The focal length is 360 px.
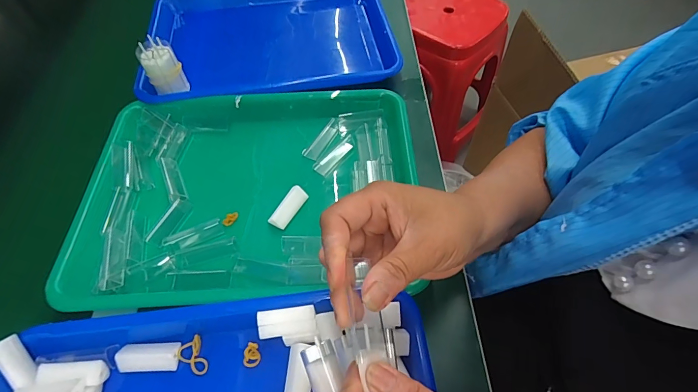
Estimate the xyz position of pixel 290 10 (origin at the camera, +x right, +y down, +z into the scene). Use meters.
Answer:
(-0.095, -0.304, 0.594)

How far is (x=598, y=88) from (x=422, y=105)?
7.97 inches

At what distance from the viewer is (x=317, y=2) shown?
585 millimetres

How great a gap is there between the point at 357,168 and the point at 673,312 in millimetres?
281

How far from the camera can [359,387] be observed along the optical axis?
18.2 centimetres

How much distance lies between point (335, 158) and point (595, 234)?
10.29 inches

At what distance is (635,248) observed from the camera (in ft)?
0.611

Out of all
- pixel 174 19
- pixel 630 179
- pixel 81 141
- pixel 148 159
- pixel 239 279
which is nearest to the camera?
pixel 630 179

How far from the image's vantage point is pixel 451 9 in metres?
1.026

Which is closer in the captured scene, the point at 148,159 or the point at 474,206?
the point at 474,206

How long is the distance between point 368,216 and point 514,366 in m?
0.181

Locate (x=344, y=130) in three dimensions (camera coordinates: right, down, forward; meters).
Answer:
(-0.005, -0.079, 0.436)

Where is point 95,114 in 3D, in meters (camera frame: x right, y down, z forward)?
(-1.159, -0.372, 1.663)

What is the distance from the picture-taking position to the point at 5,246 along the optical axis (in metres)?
1.422

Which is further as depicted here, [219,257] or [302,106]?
[302,106]

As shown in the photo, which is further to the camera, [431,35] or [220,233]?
[431,35]

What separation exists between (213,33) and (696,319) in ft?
2.196

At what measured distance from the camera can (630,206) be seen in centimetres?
20.0

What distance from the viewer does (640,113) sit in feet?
0.720

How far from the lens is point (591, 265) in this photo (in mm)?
208

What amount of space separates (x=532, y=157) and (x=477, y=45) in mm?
758

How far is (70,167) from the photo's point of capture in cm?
163.0

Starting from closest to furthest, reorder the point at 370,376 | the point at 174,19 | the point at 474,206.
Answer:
the point at 370,376 < the point at 474,206 < the point at 174,19
